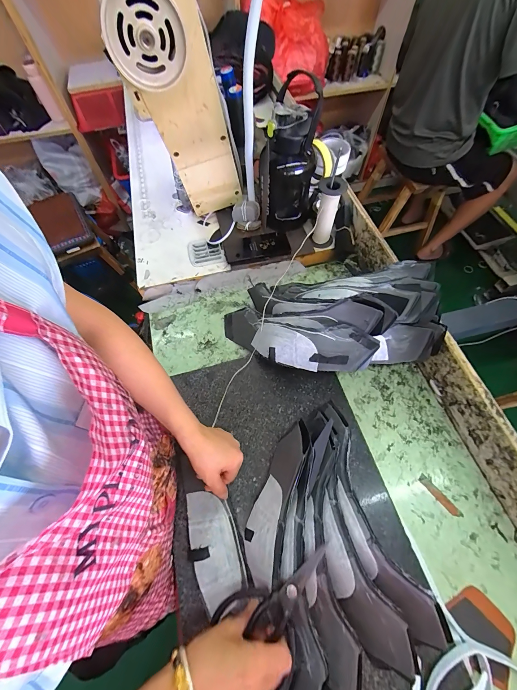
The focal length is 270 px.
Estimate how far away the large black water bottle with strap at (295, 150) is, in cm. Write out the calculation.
Opposite edges: (301, 69), (284, 231)
True size ~ 35.4 cm
Size in pixels = sqrt((301 - 284)**2 + (231 - 69)**2) = 163 px
Distance = focal length * true size / size in pixels = 270 * 35.4 / 163 = 58.6 cm
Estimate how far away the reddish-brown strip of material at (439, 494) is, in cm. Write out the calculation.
Opposite edges: (420, 476), (459, 516)
True size ~ 9.2 cm
Size in pixels = sqrt((459 - 420)**2 + (516 - 476)**2) = 56 px
Distance = focal length * true size / size in pixels = 270 * 9.2 / 56 = 44.4 cm
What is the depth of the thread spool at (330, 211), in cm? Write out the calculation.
Opposite edges: (335, 176), (318, 247)
True size ~ 16.3 cm
Size in pixels = sqrt((335 - 318)**2 + (247 - 176)**2) = 73 px
Distance = focal length * true size / size in pixels = 270 * 16.3 / 73 = 60.3 cm
